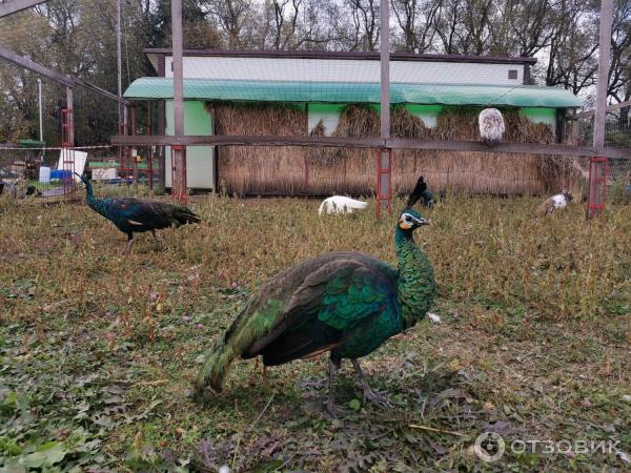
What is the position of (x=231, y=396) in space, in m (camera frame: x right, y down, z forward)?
(-0.52, 0.99, 3.17)

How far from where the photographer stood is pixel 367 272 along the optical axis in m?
2.88

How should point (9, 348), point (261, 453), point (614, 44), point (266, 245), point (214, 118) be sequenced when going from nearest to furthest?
point (261, 453) < point (9, 348) < point (266, 245) < point (214, 118) < point (614, 44)

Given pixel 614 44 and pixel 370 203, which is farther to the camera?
pixel 614 44

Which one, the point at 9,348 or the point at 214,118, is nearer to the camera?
the point at 9,348

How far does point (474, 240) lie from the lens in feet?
21.0

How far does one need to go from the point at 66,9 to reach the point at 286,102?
67.3 feet

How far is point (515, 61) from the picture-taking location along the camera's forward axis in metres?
15.8

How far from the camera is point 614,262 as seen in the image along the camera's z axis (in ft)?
17.6

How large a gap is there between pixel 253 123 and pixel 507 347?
35.4 feet

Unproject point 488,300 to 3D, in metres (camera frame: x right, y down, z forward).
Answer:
(1.64, 0.60, 4.88)

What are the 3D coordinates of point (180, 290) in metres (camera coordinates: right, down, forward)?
(-1.35, 0.54, 5.13)

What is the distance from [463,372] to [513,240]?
333 cm

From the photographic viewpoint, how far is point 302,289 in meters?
2.84

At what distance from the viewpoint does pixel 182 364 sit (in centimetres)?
364

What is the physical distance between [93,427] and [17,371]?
934mm

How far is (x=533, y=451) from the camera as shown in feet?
8.70

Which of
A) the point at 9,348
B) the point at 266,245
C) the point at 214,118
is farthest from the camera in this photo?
the point at 214,118

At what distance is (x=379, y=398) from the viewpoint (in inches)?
121

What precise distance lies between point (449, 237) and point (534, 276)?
150 centimetres

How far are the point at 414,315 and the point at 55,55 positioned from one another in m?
31.3

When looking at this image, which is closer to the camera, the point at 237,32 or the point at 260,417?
the point at 260,417

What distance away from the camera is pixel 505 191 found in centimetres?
1397
